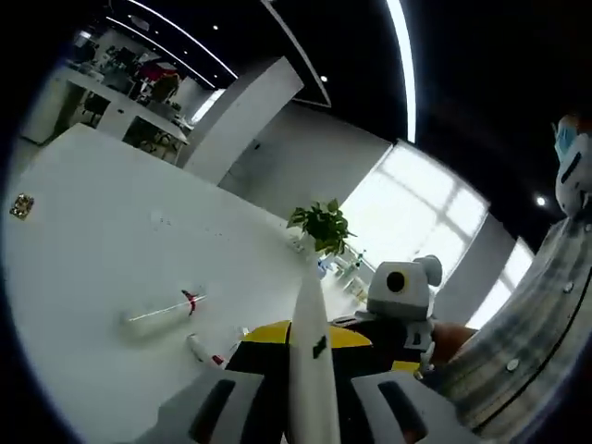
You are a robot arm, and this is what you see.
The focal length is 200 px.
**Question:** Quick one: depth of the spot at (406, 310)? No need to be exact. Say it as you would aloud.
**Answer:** eighteen centimetres

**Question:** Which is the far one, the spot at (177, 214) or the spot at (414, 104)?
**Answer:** the spot at (414, 104)

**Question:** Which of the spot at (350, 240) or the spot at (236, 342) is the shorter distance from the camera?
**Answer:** the spot at (236, 342)

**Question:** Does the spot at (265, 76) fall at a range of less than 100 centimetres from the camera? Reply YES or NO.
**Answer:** NO

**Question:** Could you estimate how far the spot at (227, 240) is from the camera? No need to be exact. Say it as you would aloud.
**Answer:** sixty-one centimetres

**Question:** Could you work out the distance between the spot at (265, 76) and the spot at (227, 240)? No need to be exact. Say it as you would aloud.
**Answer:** two hundred fifty-seven centimetres

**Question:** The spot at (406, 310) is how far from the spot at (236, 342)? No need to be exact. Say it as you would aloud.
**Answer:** twenty-eight centimetres

